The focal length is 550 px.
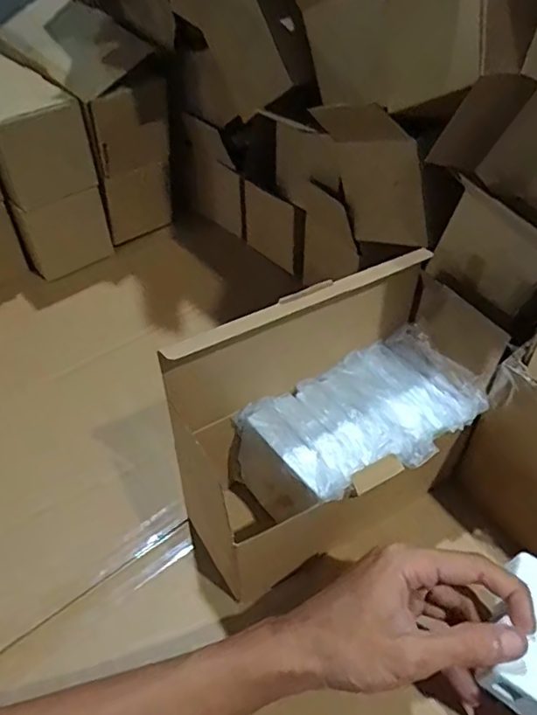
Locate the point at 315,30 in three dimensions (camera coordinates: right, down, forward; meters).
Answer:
(0.040, -0.277, 0.463)

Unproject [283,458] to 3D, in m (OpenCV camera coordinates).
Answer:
(0.011, 0.070, 0.382)

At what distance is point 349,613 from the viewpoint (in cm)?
30.8

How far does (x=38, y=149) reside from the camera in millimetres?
513

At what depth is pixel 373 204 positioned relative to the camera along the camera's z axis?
0.499 m

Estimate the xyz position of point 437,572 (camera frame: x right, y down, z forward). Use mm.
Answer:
(99, 125, 321)

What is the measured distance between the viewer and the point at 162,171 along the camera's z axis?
755 millimetres

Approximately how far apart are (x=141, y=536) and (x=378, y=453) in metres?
0.201

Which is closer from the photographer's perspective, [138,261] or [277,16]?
[277,16]

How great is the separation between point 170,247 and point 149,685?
0.484m

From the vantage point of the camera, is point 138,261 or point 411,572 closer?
point 411,572

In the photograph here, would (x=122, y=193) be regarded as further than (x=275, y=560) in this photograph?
Yes

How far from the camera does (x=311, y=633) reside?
1.011ft

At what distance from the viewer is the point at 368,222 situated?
20.28 inches

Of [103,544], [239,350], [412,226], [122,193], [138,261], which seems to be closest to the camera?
[239,350]

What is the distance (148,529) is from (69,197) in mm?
373

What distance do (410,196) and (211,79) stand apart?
0.962 ft

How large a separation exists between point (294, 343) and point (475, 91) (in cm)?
19.8

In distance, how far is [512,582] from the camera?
31.5 centimetres

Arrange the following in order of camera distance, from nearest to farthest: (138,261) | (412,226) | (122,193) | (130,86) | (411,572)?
(411,572)
(412,226)
(130,86)
(138,261)
(122,193)

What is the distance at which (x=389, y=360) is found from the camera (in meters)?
0.443

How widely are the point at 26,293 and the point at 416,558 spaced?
520mm

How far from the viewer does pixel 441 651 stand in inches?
11.29
